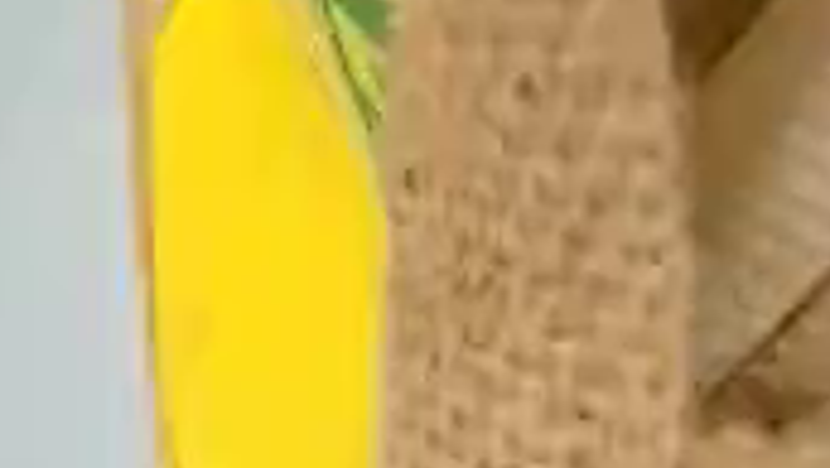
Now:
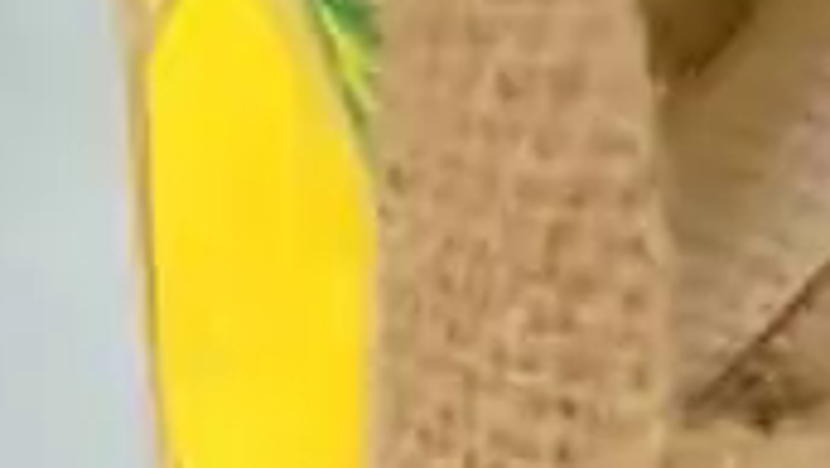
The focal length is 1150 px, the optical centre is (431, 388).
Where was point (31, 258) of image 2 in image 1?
[10, 434]
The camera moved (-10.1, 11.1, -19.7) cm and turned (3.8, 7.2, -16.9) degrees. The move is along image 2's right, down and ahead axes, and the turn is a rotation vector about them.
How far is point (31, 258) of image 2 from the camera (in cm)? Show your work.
Same point in image 1: (10, 434)
Lens distortion: small
With the camera's turn undone = (10, 434) rotated by (-3.8, -7.2, 16.9) degrees = (-168, 360)
Disparity in x = -168 - 31 = -199 px
Pixels from centre = -168 - 431 = -599 px
Depth = (focal length × move right - pixels from centre × move ahead) / disparity = (1150 × (-10.1) - (-599) × (-19.7)) / (-199) = (-11615 - 11800.3) / (-199) = -23415.3 / (-199) = 117.7 cm
